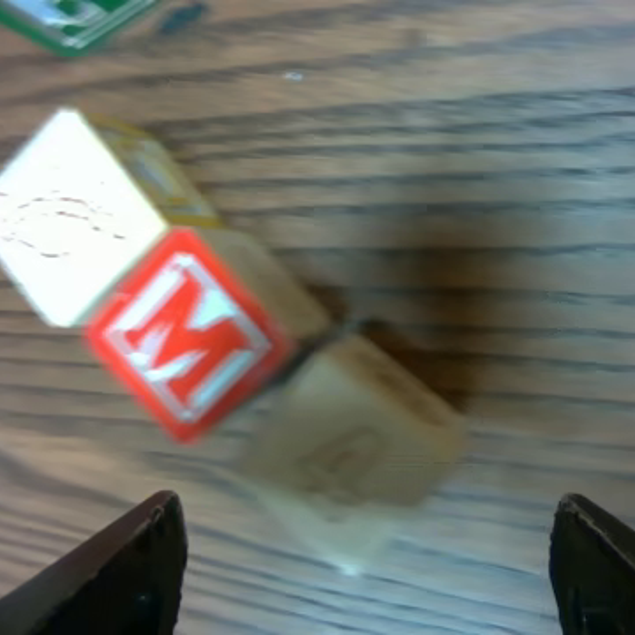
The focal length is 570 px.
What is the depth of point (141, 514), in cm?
8.2
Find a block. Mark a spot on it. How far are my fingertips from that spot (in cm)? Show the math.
Where the fingertips would meet: at (364, 525), depth ≈ 9.5 cm
Block: at (90, 193), depth ≈ 10.3 cm
Ahead = object depth − fingertip depth = 10.3 − 9.5 = 0.8 cm
Right of the fingertips ≈ -5.0 cm
Down from the fingertips ≈ -5.7 cm
Total distance = √(ahead² + right² + down²) = √(0.8² + (-5.0)² + (-5.7)²) = 7.6 cm
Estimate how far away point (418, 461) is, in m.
0.10
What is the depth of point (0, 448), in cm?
14.8
